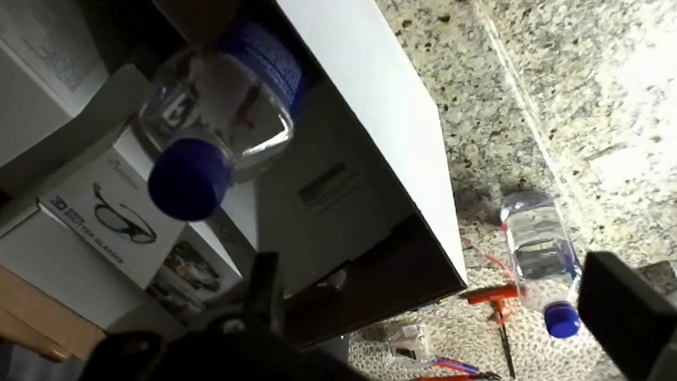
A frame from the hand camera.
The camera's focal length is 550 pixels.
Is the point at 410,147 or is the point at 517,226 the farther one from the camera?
point at 517,226
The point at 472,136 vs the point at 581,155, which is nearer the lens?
point at 472,136
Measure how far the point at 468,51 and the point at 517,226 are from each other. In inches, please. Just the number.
7.9
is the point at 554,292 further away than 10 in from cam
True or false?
True.
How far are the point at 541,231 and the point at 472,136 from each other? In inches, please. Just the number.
5.0
